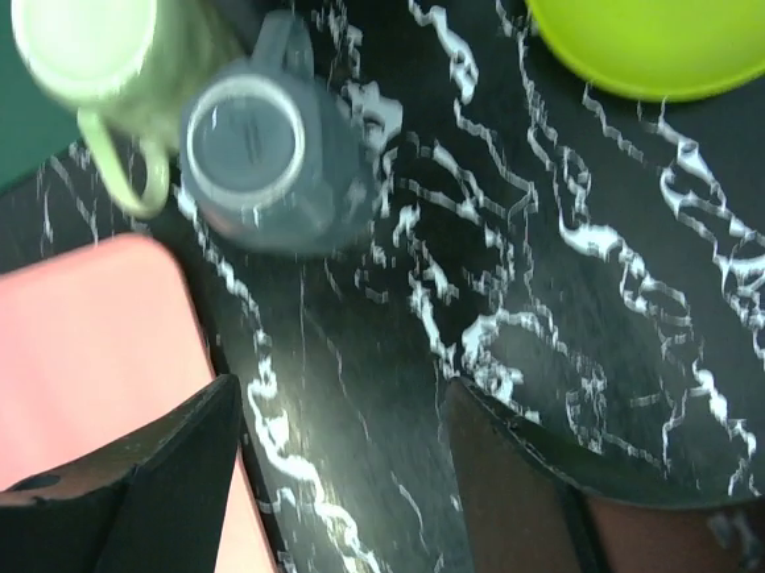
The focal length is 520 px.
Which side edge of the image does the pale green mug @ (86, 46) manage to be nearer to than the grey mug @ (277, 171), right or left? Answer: left
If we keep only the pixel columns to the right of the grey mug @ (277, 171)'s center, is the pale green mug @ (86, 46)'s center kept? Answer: no
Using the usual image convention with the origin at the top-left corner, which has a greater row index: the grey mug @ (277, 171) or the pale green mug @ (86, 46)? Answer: the grey mug
